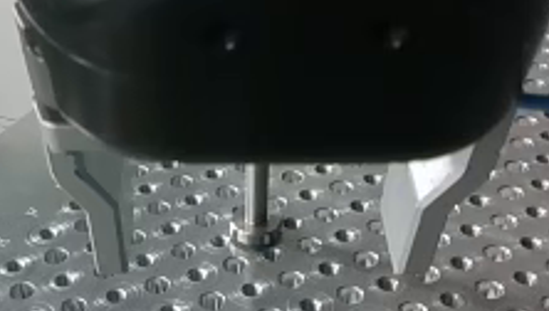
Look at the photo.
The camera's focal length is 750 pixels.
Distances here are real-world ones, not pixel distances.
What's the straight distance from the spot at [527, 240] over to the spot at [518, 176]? Approximately 4.2 centimeters
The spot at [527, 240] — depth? Approximately 27.2 centimeters
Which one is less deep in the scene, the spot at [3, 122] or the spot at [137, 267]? The spot at [137, 267]
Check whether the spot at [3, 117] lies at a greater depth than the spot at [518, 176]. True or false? True
